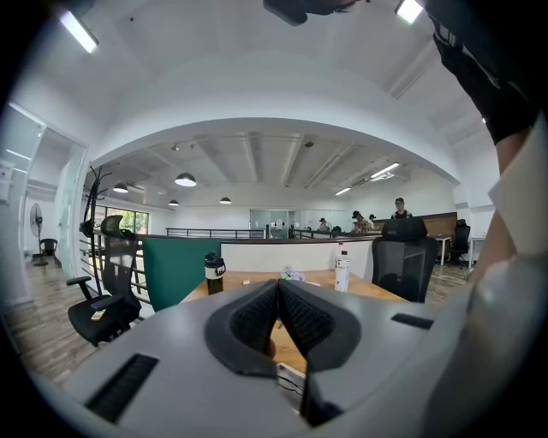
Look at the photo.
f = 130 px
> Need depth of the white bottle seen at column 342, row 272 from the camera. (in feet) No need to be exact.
~2 ft
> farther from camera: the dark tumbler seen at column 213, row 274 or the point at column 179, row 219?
the point at column 179, row 219
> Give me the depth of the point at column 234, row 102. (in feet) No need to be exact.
~3 ft
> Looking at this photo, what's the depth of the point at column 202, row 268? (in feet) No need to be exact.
~3 ft
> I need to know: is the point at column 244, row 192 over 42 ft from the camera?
no
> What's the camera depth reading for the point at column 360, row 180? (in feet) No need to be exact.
~14 ft
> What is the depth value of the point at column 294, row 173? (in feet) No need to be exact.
~18 ft
